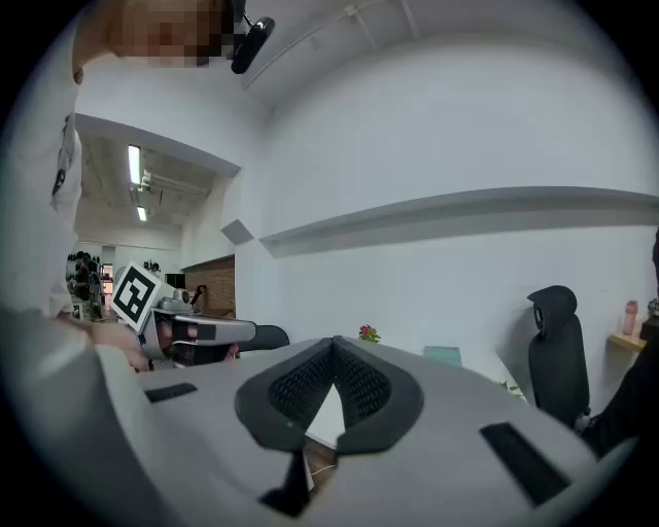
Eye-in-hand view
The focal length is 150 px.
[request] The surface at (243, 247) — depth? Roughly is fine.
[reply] 129 cm
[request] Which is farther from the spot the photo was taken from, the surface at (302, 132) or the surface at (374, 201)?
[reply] The surface at (302, 132)
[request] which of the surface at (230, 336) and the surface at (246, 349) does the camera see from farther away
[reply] The surface at (246, 349)
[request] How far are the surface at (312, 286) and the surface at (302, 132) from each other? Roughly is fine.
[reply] 120 cm
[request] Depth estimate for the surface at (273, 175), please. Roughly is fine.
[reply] 115 cm
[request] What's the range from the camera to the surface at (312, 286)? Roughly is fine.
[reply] 106 cm
